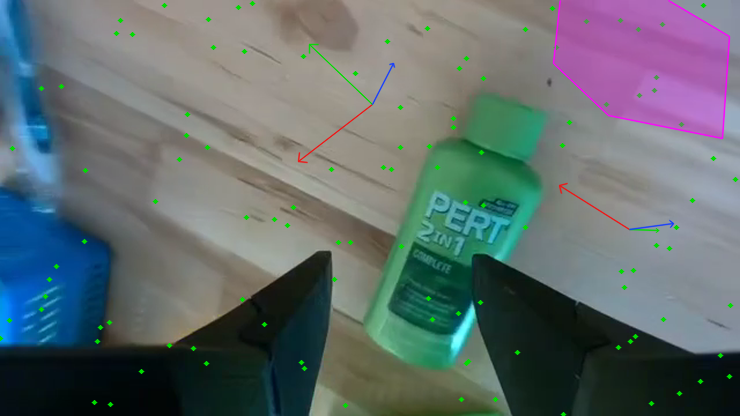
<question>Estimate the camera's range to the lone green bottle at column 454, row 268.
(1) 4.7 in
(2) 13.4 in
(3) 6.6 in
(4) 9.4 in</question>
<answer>(1)</answer>
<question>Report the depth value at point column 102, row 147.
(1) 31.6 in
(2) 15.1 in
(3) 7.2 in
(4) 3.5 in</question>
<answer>(3)</answer>
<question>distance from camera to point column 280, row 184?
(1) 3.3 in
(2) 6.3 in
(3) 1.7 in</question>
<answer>(2)</answer>
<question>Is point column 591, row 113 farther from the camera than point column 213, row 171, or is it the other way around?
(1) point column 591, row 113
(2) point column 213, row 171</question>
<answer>(2)</answer>
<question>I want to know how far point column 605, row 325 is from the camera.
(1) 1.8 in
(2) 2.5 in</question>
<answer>(2)</answer>
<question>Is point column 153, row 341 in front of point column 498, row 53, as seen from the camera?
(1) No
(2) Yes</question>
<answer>(1)</answer>
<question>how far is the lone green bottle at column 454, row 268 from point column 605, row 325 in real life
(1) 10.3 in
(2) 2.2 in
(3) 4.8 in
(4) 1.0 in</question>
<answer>(2)</answer>
